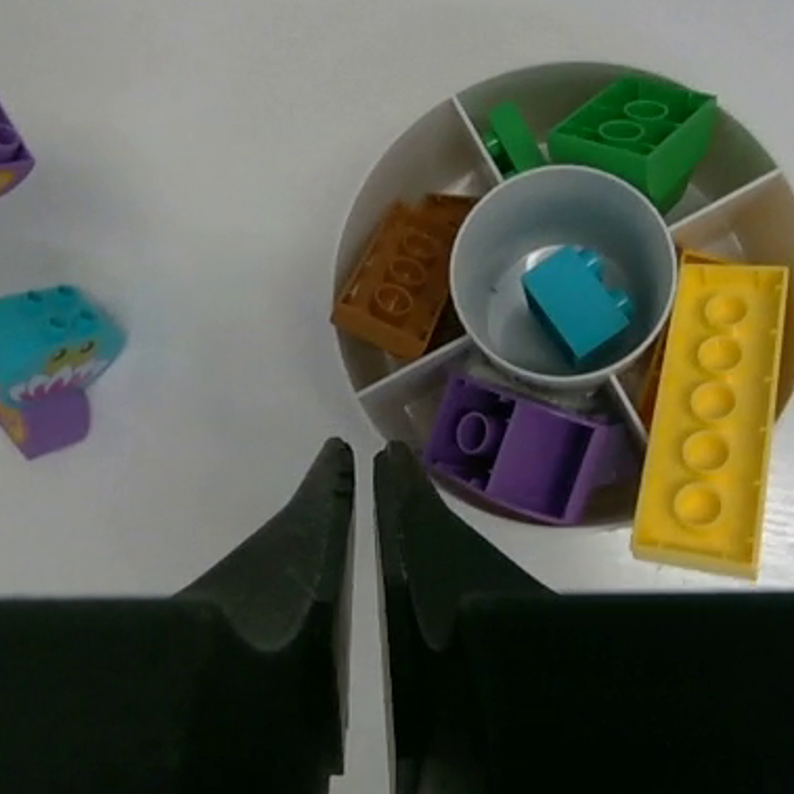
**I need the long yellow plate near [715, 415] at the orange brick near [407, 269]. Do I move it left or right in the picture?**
Left.

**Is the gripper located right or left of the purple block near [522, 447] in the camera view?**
Left.

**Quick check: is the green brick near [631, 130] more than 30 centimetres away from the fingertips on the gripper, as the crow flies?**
Nope.

